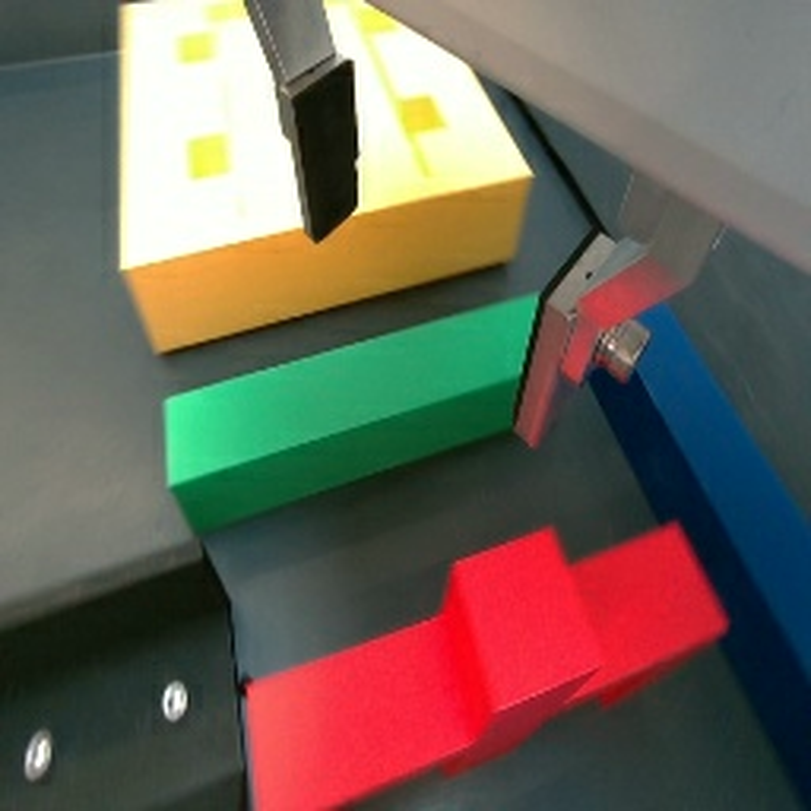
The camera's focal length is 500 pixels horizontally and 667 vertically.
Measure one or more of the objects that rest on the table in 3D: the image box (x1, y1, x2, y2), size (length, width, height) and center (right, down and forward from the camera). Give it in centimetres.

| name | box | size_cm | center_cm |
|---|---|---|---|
| green rectangular block | [165, 295, 535, 532] | [18.8, 3.9, 3.7] | [-1.8, 0.3, 25.5] |

